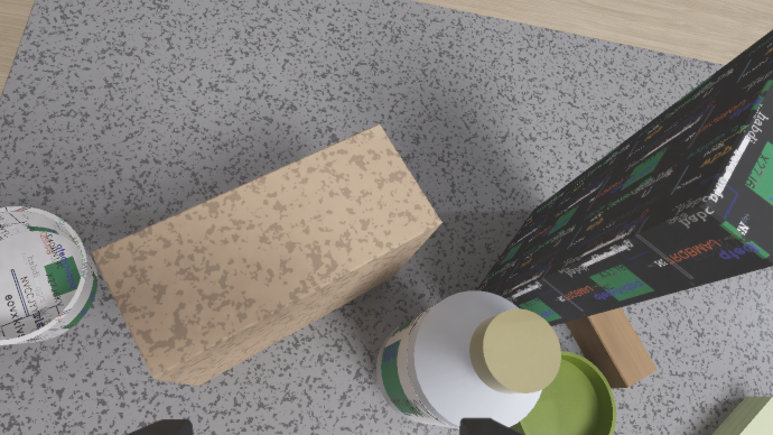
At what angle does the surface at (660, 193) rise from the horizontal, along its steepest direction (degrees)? 90°
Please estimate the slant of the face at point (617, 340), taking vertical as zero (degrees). 90°
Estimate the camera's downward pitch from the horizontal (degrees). 66°
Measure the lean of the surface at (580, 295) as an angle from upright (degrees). 0°
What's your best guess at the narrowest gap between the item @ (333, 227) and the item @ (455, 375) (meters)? 0.028 m
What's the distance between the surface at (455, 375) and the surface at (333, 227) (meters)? 0.077 m
